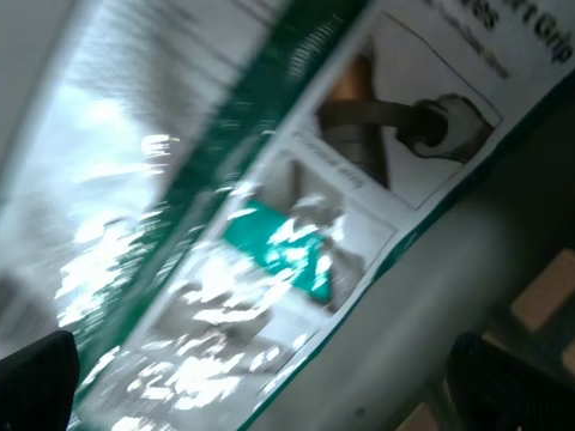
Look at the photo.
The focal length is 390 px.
Query: What's the camera-distance offset of the spot at pixel 298,260 beyond the spot at pixel 522,375? Tell me briefly.
Result: I'd say 6.6 centimetres.
Query: camera to the spot at pixel 563,125 distance pls
Tell me briefly.
Result: Close to 12.5 centimetres.
Query: How far into the scene is the spot at pixel 162,309, counting from the camera? Tell me briefly.
Result: 14.7 centimetres from the camera.
Query: From this vantage point, how far off is the spot at pixel 157,311? Tell me briefly.
Result: 14.8 centimetres or so.
Query: What is the distance between the spot at pixel 480,292 and the spot at pixel 157,311, measured point to point? Tell me briefly.
Result: Roughly 12.1 centimetres.
Query: Tell which is farther away: the spot at pixel 515,71 or the spot at pixel 480,292. Tell me briefly.
Result: The spot at pixel 480,292, by depth.
Query: Compute the norm of the vector from the spot at pixel 563,125 to the spot at pixel 162,309. Tell me briefly.
Result: My estimate is 15.0 centimetres.
